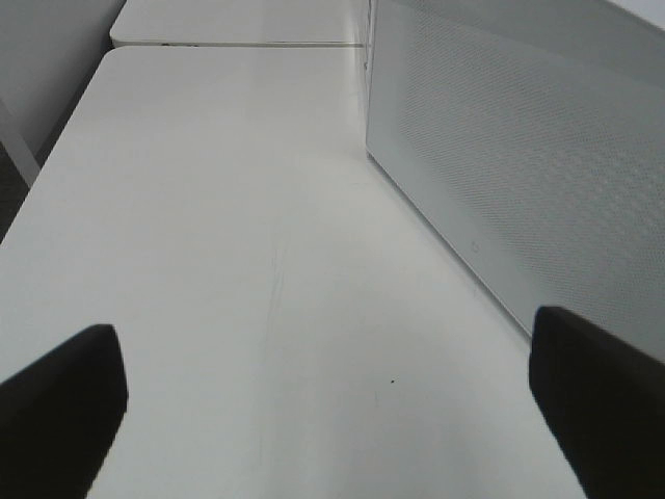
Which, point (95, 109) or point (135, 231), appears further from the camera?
point (95, 109)

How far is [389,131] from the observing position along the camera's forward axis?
1.568ft

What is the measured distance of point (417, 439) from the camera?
0.345 metres

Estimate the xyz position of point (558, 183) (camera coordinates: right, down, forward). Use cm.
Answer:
(13.8, -2.6, 31.2)

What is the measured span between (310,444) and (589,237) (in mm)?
220

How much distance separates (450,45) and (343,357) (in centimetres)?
23.7

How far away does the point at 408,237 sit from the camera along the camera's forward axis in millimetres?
463

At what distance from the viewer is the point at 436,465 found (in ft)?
1.094

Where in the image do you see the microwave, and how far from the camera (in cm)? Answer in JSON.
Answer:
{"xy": [520, 136], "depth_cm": 32.8}

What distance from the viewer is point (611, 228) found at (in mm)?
289

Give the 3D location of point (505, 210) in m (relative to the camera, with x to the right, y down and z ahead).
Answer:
(0.125, -0.012, 0.366)

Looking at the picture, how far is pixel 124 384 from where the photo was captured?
122 millimetres

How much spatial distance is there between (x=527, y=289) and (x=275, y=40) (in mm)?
492

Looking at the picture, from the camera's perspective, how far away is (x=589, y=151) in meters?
0.284

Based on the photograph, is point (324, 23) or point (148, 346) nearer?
point (148, 346)

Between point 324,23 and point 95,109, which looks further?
point 324,23

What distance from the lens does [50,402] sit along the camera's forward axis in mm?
92

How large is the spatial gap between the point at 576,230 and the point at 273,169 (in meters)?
0.305
